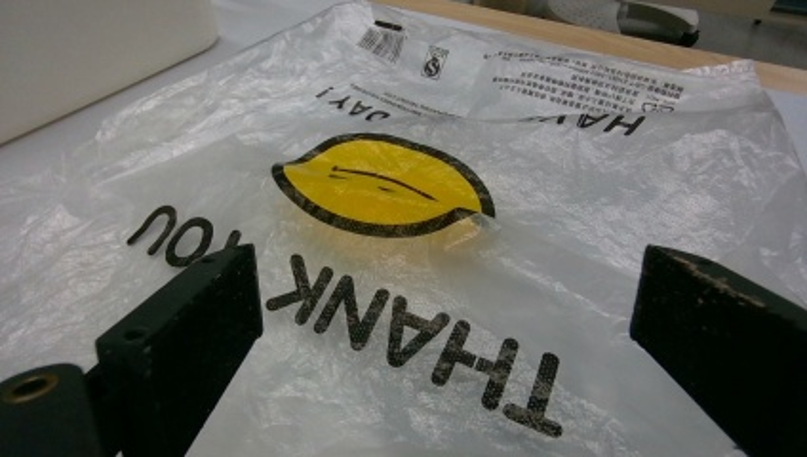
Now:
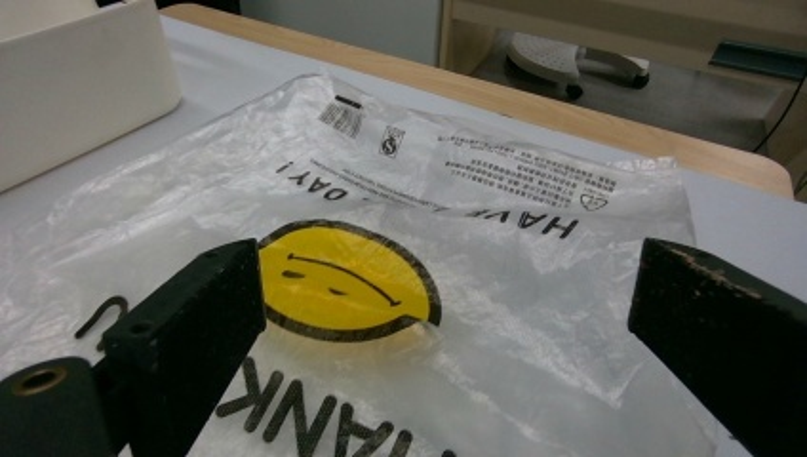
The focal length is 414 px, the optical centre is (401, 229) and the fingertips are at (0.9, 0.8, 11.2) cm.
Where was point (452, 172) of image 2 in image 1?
[500, 87]
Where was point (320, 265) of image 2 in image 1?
[365, 175]
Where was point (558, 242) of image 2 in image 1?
[623, 139]
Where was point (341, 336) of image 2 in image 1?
[392, 231]
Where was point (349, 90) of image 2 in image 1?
[388, 13]
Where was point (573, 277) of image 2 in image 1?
[641, 171]
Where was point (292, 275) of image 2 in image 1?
[338, 177]
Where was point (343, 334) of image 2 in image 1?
[394, 229]
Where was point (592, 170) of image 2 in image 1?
[656, 76]
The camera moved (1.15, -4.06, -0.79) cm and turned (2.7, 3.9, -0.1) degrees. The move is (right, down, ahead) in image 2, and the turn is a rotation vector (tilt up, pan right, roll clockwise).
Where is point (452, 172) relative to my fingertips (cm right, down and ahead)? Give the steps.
In image 1: (500, 87)
Lens distortion: small
Without the rotation = (500, 87) rotated by (-2.7, -3.9, 0.1) degrees = (470, 110)
Parallax in y = 110 - 172 = -62 px
Pixels from centre = 110 - 229 = -119 px
Depth = (focal length × move down - pixels from centre × move ahead) / parallax = (414 × (-4.06) - (-119) × (-0.79)) / (-62) = (-1680.84 - 94.01) / (-62) = -1774.85 / (-62) = 28.6 cm
Right of the camera = (x - centre x) × depth / focal length = (452 - 401) × 28.6 / 414 = 3.5 cm
Down from the camera = (y - centre y) × depth / focal length = (172 - 229) × 28.6 / 414 = -3.9 cm
From the fingertips = (right, down, depth) - fingertips = (3.5, -3.9, 28.6) - (0.9, 0.8, 11.2) = (2.6, -4.7, 17.4) cm
Between the fingers? no
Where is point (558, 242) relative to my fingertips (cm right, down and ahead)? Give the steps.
In image 1: (623, 139)
Lens distortion: small
Without the rotation = (623, 139) rotated by (-2.7, -3.9, 0.1) degrees = (586, 162)
Parallax in y = 162 - 242 = -80 px
Pixels from centre = 162 - 229 = -67 px
Depth = (focal length × move down - pixels from centre × move ahead) / parallax = (414 × (-4.06) - (-67) × (-0.79)) / (-80) = (-1680.84 - 52.93) / (-80) = -1733.77 / (-80) = 21.7 cm
Right of the camera = (x - centre x) × depth / focal length = (558 - 401) × 21.7 / 414 = 8.2 cm
Down from the camera = (y - centre y) × depth / focal length = (242 - 229) × 21.7 / 414 = 0.7 cm
From the fingertips = (right, down, depth) - fingertips = (8.2, 0.7, 21.7) - (0.9, 0.8, 11.2) = (7.3, -0.1, 10.5) cm
Between the fingers? no
